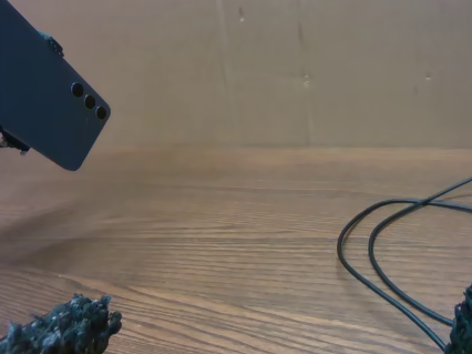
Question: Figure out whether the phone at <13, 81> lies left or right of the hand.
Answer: It's left for the phone at <13, 81>.

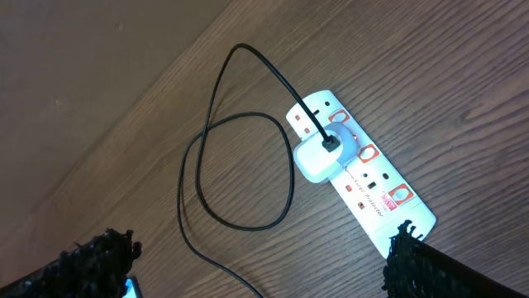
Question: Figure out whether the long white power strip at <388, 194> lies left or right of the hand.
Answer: It's right for the long white power strip at <388, 194>.

